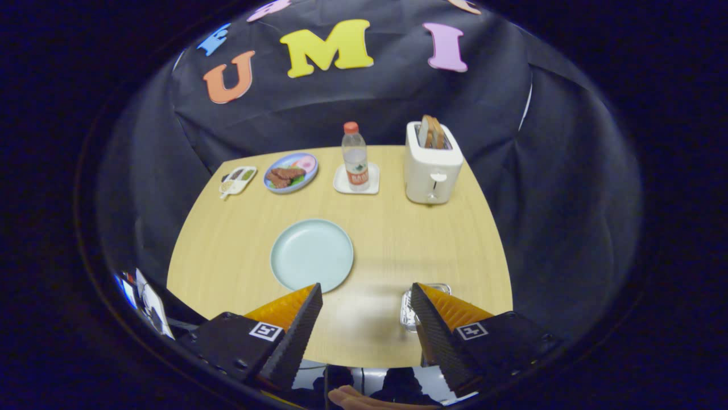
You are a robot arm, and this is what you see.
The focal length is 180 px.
Q1. I want to know how far the wooden table at (x=398, y=239) is from the camera. [cm]
A1. Approx. 43.1 cm

Q2. Check which of the surface at (x=316, y=280) and the surface at (x=274, y=169) is farther from the camera.
A2. The surface at (x=274, y=169)

Q3. depth from camera for the white coaster at (x=343, y=182)
[cm]
A3. Approx. 55.9 cm

Q4. Of the surface at (x=369, y=220) and the surface at (x=495, y=160), which lies nearer to the camera?
A4. The surface at (x=369, y=220)

Q5. Estimate the camera's range to the surface at (x=344, y=155). [cm]
A5. Approx. 41.7 cm

Q6. The surface at (x=314, y=92) is how far from the camera (cm)?
A6. Approx. 56.5 cm

Q7. Find the depth of the surface at (x=348, y=213). [cm]
A7. Approx. 49.1 cm

